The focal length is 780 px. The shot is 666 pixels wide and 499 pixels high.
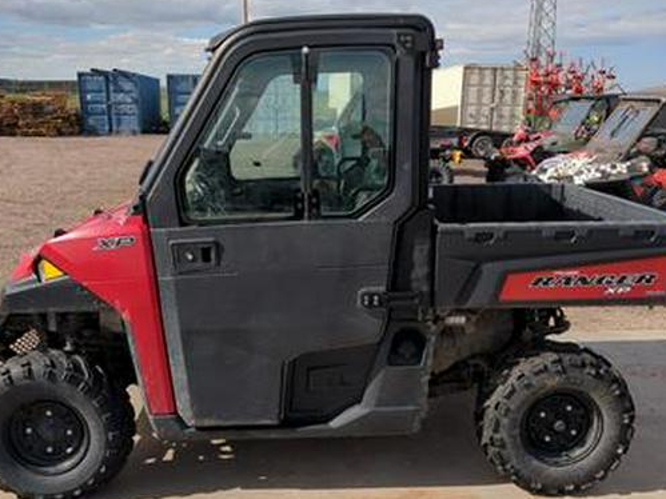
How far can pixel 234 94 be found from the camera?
331 cm

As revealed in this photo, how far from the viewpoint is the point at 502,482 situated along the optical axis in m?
3.85

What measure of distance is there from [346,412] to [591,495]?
1259 millimetres

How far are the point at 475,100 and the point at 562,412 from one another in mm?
21953

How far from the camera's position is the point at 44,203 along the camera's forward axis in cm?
1275

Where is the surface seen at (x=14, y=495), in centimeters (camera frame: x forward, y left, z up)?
(374, 151, -117)

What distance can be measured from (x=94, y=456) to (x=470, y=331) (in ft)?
6.19

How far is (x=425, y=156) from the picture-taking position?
3.34 m

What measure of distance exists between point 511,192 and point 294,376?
2065mm

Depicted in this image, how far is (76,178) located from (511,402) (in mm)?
14196

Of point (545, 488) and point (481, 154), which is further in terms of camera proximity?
point (481, 154)

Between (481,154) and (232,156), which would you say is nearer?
(232,156)

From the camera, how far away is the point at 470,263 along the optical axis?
11.3 feet

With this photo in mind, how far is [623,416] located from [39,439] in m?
2.75

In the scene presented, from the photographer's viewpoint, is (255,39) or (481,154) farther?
(481,154)

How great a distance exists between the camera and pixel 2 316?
12.0 ft

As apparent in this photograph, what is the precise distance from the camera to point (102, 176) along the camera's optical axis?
54.4 ft

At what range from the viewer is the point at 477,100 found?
81.0 feet

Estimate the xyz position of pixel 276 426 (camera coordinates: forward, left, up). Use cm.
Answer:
(359, 26, -81)

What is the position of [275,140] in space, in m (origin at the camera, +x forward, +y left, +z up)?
(3.37, 0.25, 0.47)

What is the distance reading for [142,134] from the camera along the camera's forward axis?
30230mm
